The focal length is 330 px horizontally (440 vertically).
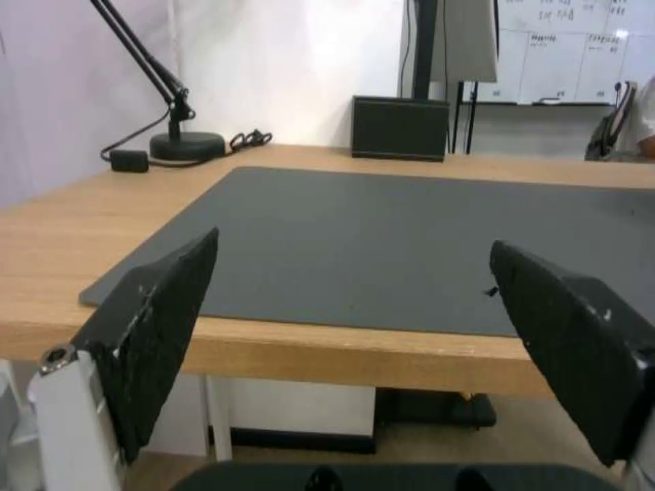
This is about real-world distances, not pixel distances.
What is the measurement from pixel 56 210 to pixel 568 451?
59.49 inches

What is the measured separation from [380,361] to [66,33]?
0.929 m

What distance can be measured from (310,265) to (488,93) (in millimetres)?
2872

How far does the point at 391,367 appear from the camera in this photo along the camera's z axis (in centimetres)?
23.7

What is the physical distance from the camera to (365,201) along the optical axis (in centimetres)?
46.5

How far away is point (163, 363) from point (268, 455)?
1.132 metres

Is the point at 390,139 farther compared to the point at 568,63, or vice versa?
the point at 568,63

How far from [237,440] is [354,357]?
1028 millimetres

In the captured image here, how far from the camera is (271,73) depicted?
2.635 ft

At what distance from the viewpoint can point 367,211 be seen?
434 mm

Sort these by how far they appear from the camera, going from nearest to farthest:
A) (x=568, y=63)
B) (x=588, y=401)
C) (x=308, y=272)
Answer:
(x=588, y=401) → (x=308, y=272) → (x=568, y=63)

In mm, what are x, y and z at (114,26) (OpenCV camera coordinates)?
(-393, -305, 610)

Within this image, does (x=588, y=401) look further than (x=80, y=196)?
No

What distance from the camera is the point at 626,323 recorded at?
7.7cm

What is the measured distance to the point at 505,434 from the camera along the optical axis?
46.86 inches

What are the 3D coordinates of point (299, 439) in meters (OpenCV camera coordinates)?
(-0.090, 0.486, 1.110)

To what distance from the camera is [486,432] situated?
1.191 m

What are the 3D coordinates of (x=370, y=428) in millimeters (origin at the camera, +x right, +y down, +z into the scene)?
(147, 457, 1107)

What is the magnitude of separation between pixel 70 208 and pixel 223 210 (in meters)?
0.188

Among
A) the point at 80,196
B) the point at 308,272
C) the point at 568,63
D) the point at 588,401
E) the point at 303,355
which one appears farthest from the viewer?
the point at 568,63

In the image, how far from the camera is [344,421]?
1.103m

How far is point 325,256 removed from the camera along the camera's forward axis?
0.326m

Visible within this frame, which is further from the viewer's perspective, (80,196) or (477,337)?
(80,196)
